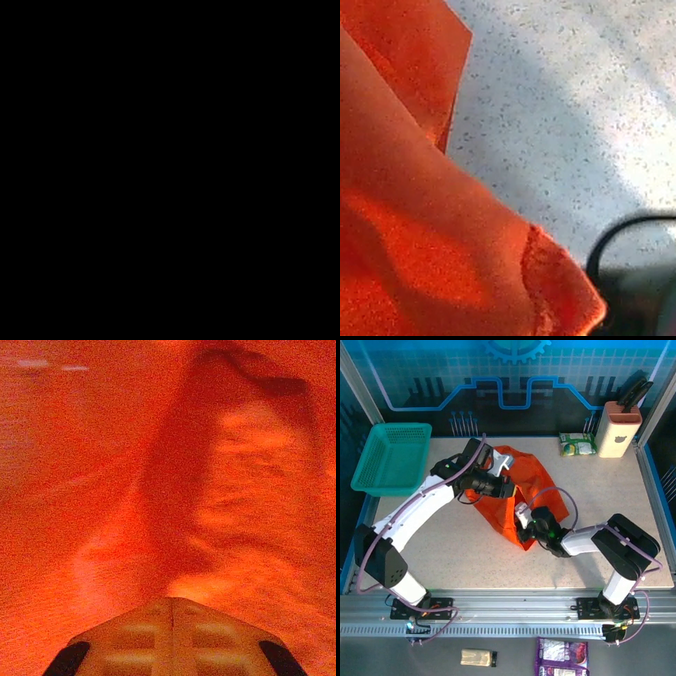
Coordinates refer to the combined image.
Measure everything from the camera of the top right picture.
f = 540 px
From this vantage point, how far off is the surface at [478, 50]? Roughly 390 mm
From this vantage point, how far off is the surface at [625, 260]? Roughly 452 mm
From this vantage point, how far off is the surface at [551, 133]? Roughly 421 mm
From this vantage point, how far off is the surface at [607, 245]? Roughly 440 mm
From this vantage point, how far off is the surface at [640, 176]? Roughly 476 mm
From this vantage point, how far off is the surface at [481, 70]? Roughly 390 mm
